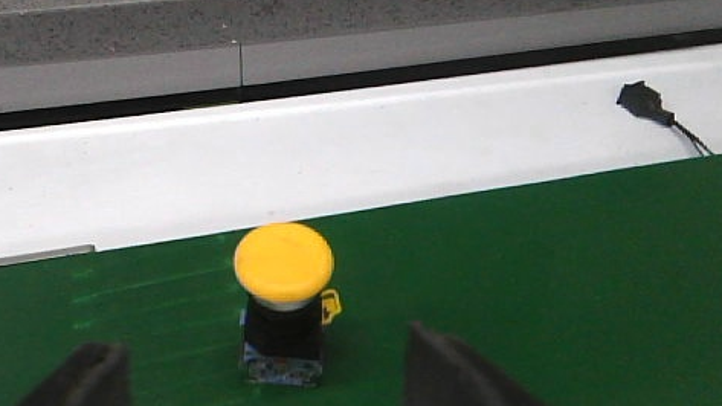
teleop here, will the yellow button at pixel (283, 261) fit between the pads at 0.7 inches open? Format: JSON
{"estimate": false}

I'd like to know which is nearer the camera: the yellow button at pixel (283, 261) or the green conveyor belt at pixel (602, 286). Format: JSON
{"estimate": "yellow button"}

